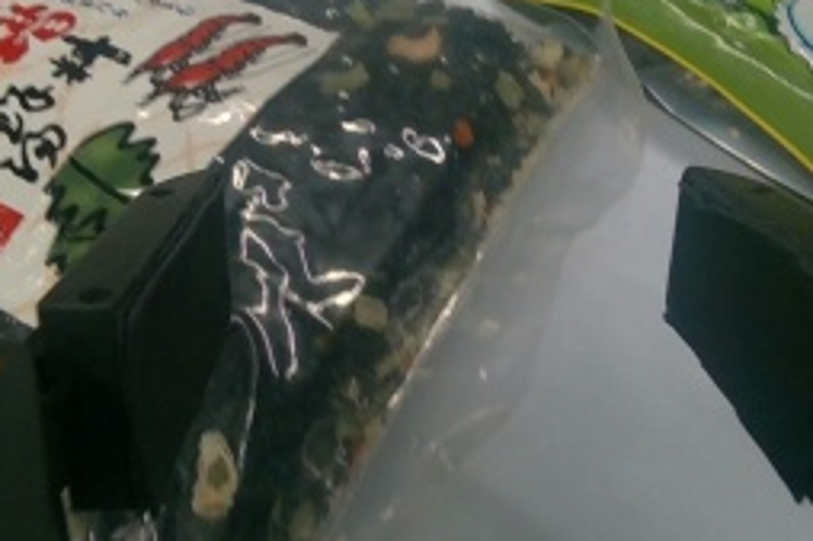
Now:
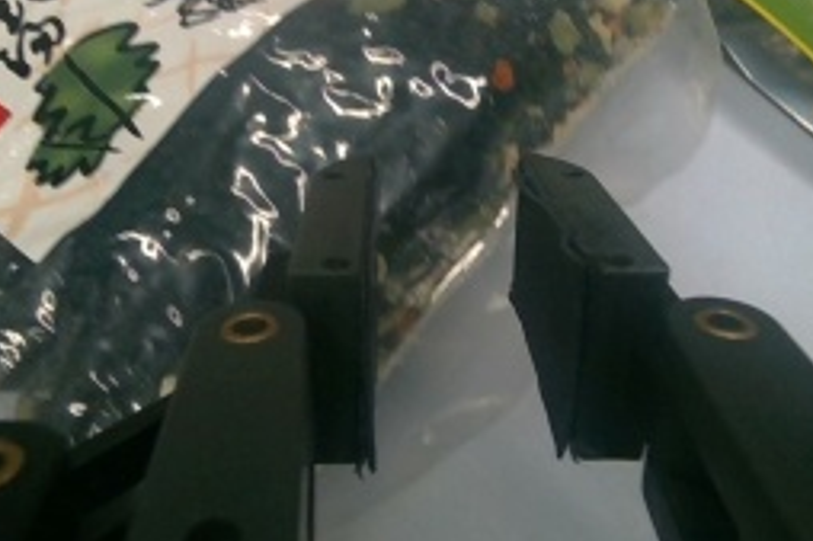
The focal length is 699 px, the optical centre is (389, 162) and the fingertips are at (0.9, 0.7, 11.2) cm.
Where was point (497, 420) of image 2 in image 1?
[499, 429]
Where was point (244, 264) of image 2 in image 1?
[261, 323]
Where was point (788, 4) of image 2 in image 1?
[692, 46]
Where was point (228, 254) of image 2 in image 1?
[248, 316]
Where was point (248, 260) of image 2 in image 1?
[264, 320]
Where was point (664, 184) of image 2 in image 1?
[612, 209]
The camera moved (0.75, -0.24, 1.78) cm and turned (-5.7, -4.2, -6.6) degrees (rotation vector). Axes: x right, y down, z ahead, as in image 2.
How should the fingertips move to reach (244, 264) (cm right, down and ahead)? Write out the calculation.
In image 1: (261, 323)
Lens distortion: small
Corrected for the turn = (261, 323) rotated by (5.7, 4.2, 6.6) degrees = (302, 238)
Parallax in x = 302 - 244 = 58 px
Pixels from centre = 302 - 389 = -87 px
Depth = (focal length · move right - pixels from centre · move ahead) / parallax = (699 · 0.75 - (-87) · 1.78) / 58 = (524.25 - (-154.86)) / 58 = 679.11 / 58 = 11.7 cm
Right of the camera = (x - centre x) · depth / focal length = (244 - 389) · 11.7 / 699 = -2.4 cm
Down from the camera = (y - centre y) · depth / focal length = (264 - 162) · 11.7 / 699 = 1.7 cm
From the fingertips = (right, down, depth) - fingertips = (-2.4, 1.7, 11.7) - (0.9, 0.7, 11.2) = (-3.3, 1.0, 0.5) cm
Would the fingertips close on that exact spot? maybe
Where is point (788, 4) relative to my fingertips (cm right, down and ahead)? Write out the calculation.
In image 1: (692, 46)
Lens distortion: small, but the point shifts too little to triangulate reliably
Depth ≈ 15.3 cm
Right of the camera = (x - centre x) · depth / focal length = (788 - 389) · 15.3 / 699 = 8.7 cm
Down from the camera = (y - centre y) · depth / focal length = (4 - 162) · 15.3 / 699 = -3.5 cm
From the fingertips = (right, down, depth) - fingertips = (8.7, -3.5, 15.3) - (0.9, 0.7, 11.2) = (7.8, -4.2, 4.1) cm
Would the fingertips close on that exact spot? no
